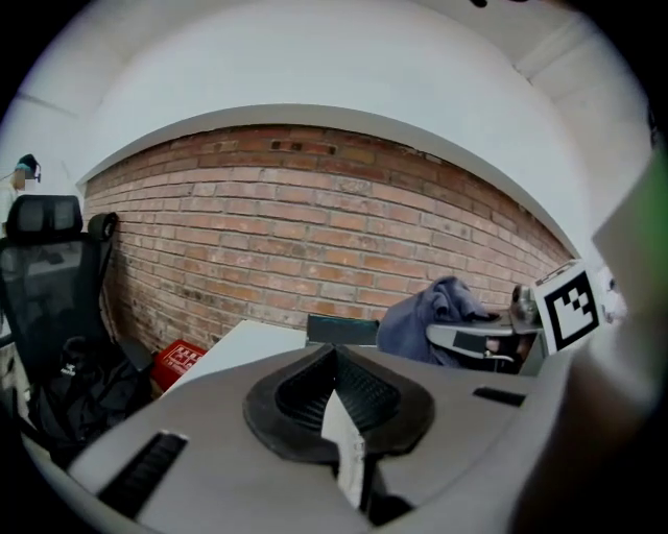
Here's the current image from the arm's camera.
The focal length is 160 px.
- Give the depth of point x=292, y=263 relative to the camera. Report lengths in millimeters. Format: JSON
- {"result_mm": 496}
- Who's closer to the camera, the cloth located at x=433, y=318 or point x=196, y=260? Format: JSON
- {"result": "cloth located at x=433, y=318"}
- Camera distance of point x=392, y=186 in millimeters? Format: JSON
- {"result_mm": 470}
